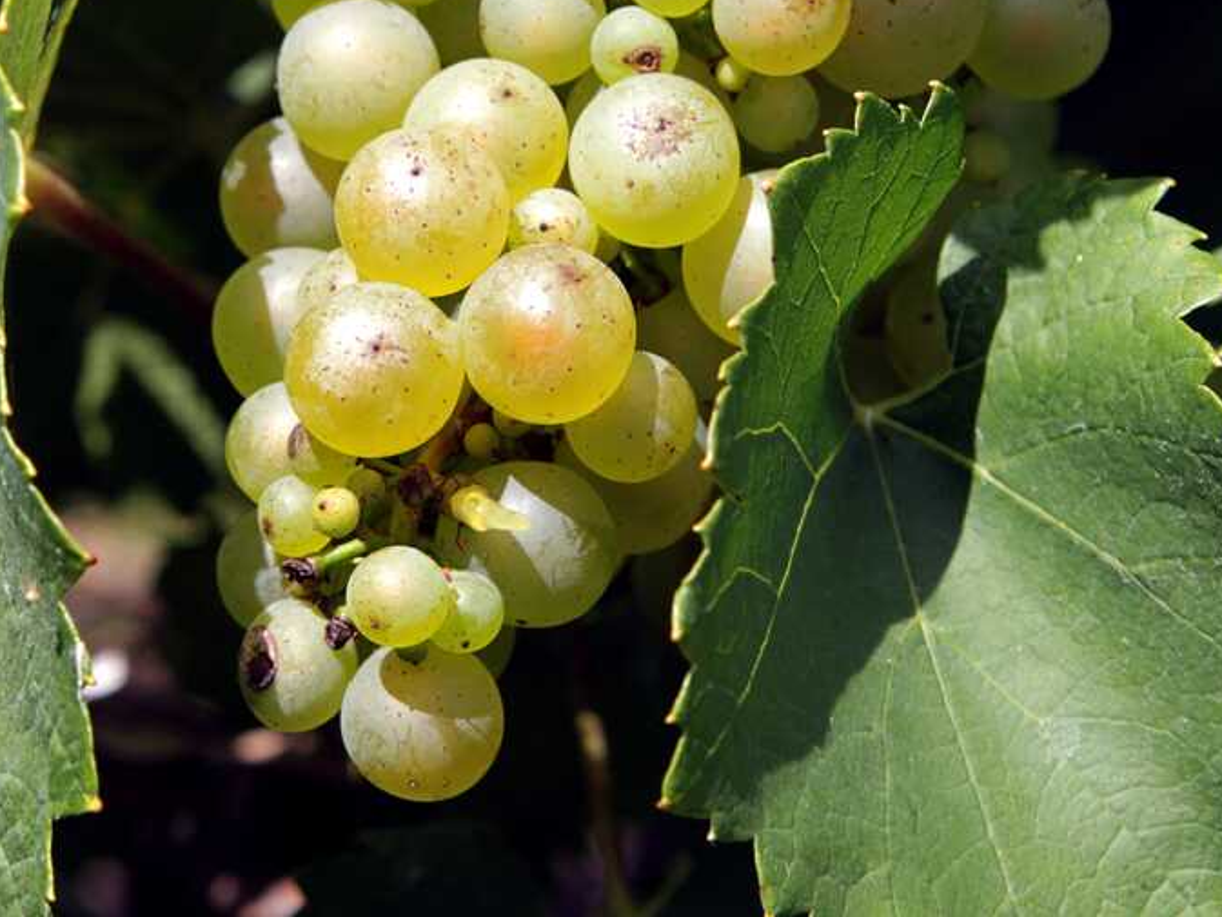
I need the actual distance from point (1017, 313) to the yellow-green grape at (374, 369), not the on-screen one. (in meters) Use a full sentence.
The segment joining point (1017, 313) and the yellow-green grape at (374, 369) has a length of 0.062 m.
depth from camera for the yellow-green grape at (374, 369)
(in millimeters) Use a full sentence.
The range from the camera to the yellow-green grape at (374, 369) is 222 mm.
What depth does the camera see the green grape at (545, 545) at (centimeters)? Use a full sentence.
The distance between the lens and the green grape at (545, 545) is 22.9 cm.
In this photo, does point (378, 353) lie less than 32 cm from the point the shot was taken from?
yes
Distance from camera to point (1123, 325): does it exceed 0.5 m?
no
